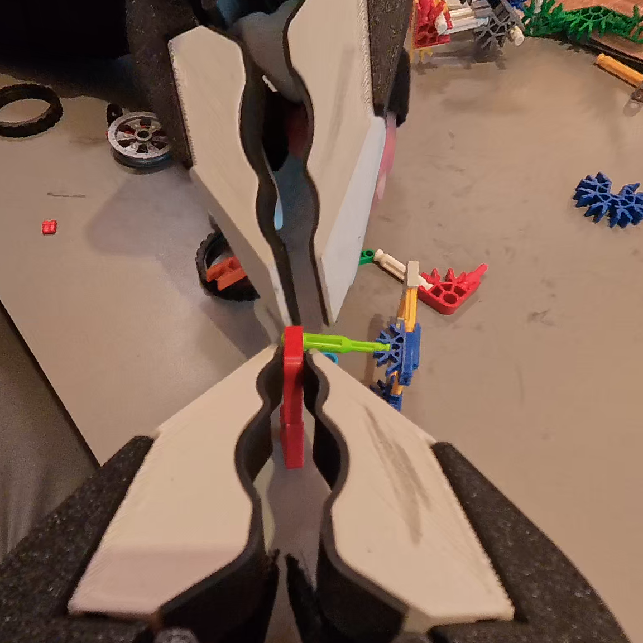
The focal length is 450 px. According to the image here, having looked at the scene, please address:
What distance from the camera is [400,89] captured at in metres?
0.18

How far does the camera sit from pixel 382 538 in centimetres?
6.9

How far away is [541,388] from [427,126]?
186 mm

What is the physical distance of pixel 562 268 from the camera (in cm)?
24.2

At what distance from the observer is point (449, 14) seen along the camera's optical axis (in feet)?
1.06

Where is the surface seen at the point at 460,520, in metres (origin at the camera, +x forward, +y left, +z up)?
(0.074, -0.024, -0.035)

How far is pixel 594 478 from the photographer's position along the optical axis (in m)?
0.17

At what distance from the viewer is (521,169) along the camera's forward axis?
28.8cm

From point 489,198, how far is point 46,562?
270 millimetres

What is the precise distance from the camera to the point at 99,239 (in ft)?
0.78

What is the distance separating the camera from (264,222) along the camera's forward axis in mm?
161

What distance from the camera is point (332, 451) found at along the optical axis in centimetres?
10.0

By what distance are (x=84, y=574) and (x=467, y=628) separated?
56mm

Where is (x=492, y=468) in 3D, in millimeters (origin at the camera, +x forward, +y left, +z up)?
(174, -67, -60)

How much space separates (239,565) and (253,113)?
0.489 ft

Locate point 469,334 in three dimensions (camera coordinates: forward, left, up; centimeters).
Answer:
(21.3, -6.8, -0.9)
